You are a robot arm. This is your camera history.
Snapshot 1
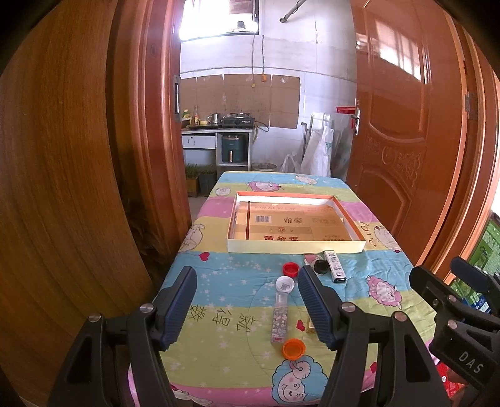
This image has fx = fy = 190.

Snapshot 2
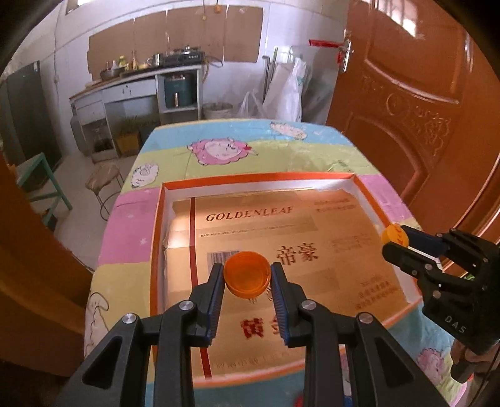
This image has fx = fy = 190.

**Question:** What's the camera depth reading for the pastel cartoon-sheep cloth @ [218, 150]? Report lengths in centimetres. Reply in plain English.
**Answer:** About 35.2 cm from the camera.

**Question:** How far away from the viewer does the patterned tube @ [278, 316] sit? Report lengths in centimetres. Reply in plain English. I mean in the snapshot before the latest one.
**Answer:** Depth: 23.8 cm.

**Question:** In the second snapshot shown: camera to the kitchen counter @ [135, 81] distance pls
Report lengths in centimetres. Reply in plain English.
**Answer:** Close to 96.5 cm.

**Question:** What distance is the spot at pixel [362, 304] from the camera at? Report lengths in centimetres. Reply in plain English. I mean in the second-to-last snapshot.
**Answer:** Close to 25.9 cm.

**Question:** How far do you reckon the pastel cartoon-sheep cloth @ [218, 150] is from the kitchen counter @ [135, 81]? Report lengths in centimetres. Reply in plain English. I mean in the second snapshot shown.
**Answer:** The distance is about 133.3 cm.

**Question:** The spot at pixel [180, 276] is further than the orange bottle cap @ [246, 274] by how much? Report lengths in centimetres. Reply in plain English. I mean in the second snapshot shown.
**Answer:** The spot at pixel [180, 276] is farther by 6.5 cm.

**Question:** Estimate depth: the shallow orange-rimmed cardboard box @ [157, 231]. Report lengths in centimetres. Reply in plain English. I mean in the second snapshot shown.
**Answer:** Depth: 18.7 cm.

